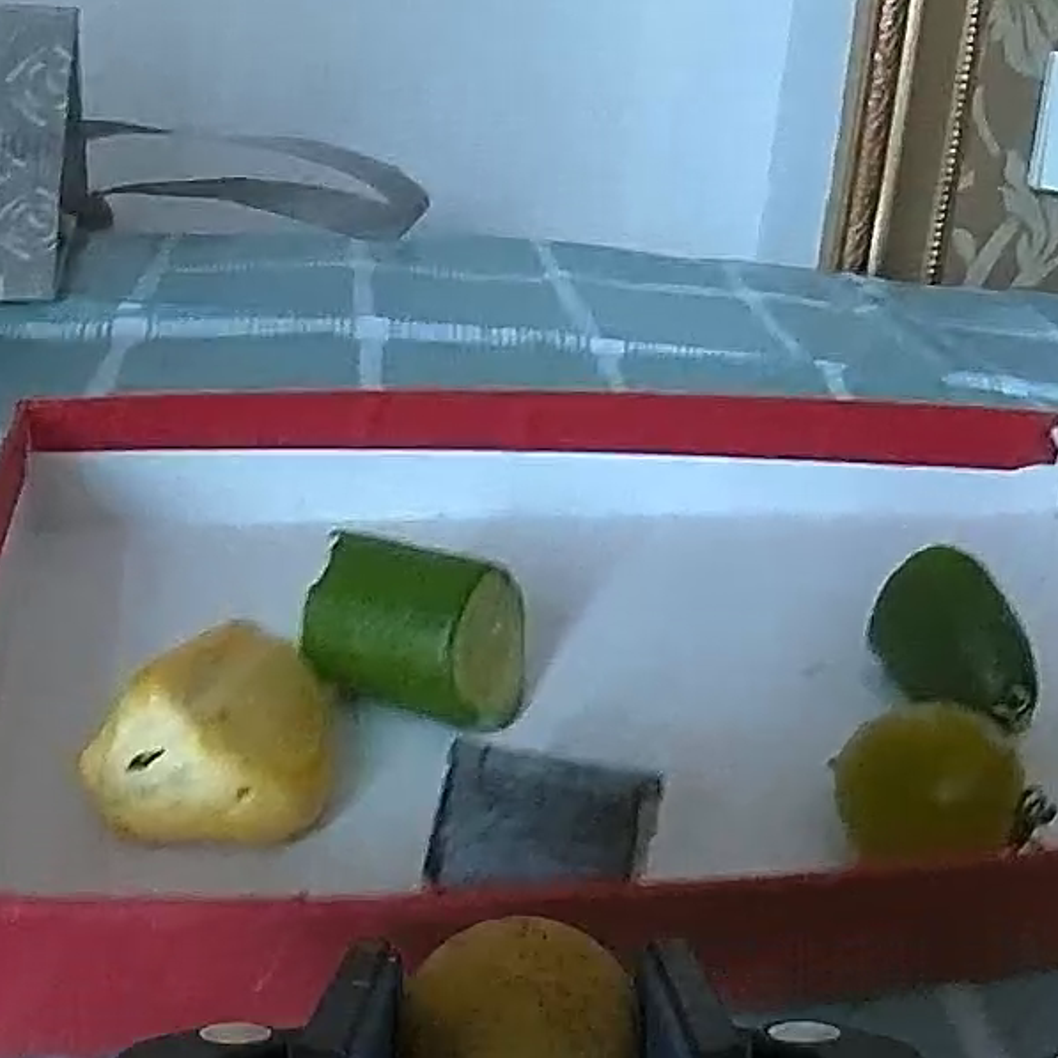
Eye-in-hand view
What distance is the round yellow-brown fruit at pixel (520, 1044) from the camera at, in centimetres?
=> Close to 13.2 cm.
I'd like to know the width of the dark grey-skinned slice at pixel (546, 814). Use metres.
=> Approximately 0.020 m.
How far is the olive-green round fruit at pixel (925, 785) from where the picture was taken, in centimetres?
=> Approximately 22.6 cm.
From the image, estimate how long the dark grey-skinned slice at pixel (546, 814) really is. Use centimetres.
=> Roughly 3.1 cm at its longest.
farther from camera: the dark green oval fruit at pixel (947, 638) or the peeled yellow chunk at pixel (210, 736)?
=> That's the dark green oval fruit.
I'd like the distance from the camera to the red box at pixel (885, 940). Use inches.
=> Around 8.1 in.
